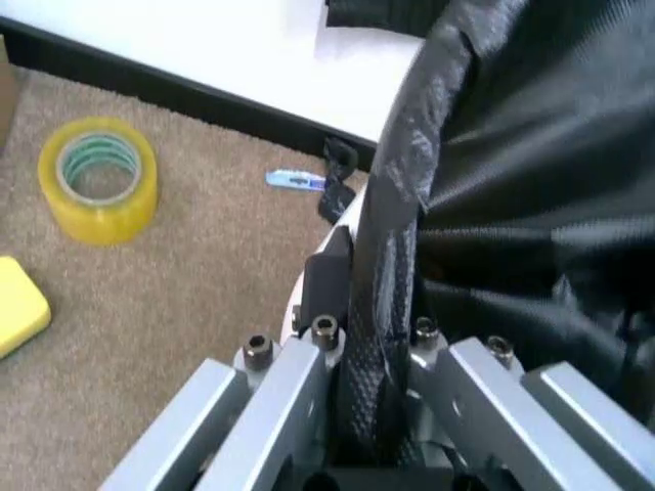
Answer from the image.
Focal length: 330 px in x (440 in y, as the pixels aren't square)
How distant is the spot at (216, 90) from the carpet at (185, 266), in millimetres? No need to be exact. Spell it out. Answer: Two hundred six millimetres.
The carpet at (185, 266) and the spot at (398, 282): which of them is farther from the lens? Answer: The carpet at (185, 266).
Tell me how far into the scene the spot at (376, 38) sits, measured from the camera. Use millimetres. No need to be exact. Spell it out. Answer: Four hundred fifty-two millimetres.
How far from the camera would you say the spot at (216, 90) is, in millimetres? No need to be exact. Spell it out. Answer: Four hundred ninety-five millimetres.
